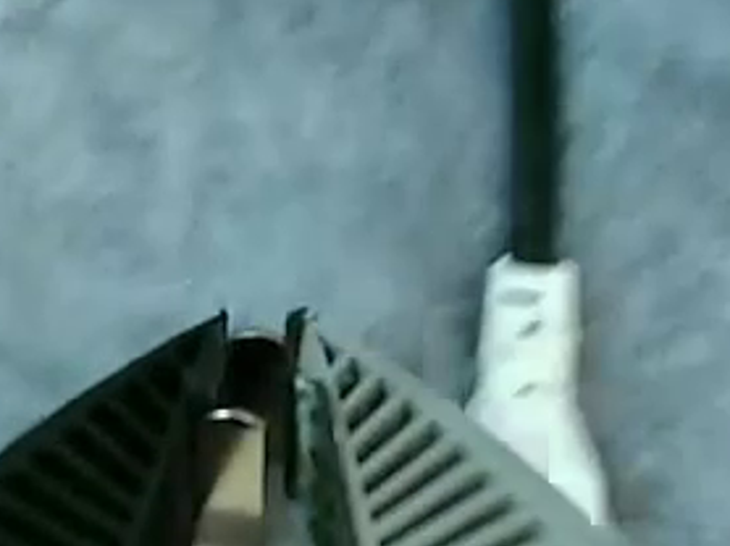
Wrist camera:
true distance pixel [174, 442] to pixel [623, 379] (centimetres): 6.2
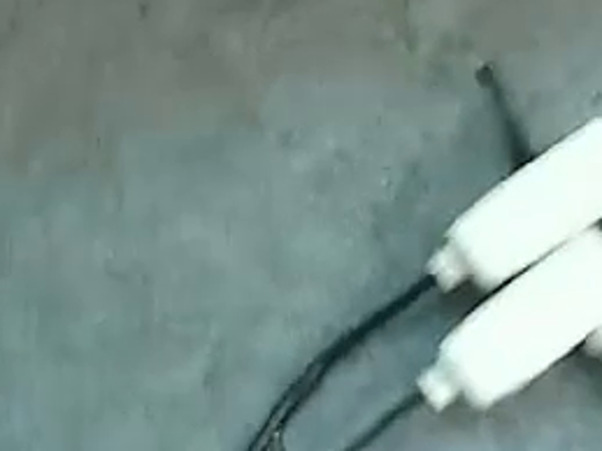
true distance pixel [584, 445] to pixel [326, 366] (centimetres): 7.0
